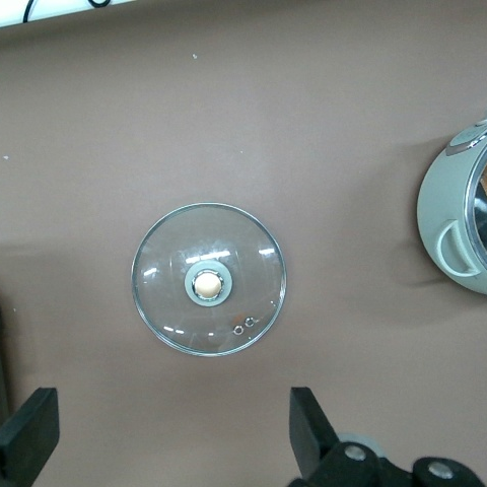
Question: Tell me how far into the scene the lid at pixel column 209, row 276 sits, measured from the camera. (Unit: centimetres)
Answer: around 55.6 centimetres

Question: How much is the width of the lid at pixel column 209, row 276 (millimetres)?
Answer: around 240 millimetres

